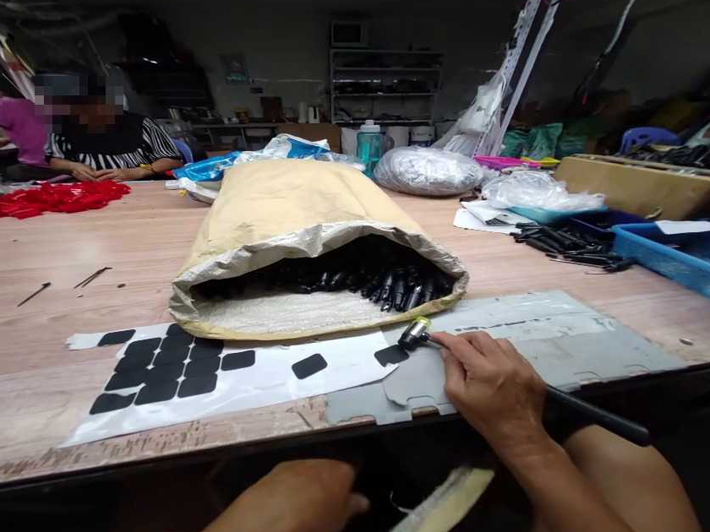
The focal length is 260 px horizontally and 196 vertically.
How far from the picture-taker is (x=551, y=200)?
68.1 cm

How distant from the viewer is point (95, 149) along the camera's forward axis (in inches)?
41.47

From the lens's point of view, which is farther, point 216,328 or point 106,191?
point 106,191

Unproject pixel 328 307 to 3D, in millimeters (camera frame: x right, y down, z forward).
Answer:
(-44, 86, 425)

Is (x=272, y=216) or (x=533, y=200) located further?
(x=533, y=200)

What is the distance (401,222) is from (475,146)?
1135 millimetres

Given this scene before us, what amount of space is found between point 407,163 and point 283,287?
0.738 meters

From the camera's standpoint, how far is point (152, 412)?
28.1cm

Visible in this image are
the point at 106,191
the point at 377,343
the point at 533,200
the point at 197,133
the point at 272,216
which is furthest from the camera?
the point at 197,133

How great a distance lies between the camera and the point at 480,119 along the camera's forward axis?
109.7cm

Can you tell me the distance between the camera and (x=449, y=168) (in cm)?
85.5

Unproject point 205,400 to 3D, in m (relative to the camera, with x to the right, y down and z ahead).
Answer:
(-0.163, 0.192, 0.293)

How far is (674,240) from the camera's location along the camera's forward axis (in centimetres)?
57.8

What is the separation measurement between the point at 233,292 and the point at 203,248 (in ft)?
0.370

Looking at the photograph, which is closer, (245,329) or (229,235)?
(245,329)

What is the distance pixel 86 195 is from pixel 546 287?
132.3 centimetres

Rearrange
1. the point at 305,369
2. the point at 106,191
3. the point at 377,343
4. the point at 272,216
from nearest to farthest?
the point at 305,369
the point at 377,343
the point at 272,216
the point at 106,191

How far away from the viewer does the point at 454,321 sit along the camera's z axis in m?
0.406

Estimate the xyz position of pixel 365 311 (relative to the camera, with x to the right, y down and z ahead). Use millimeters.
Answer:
(15, 92, 417)

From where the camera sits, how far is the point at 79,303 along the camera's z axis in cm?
42.5

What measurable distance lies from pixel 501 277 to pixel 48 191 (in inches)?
54.87

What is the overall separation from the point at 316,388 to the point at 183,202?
2.949 feet

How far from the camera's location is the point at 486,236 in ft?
2.208
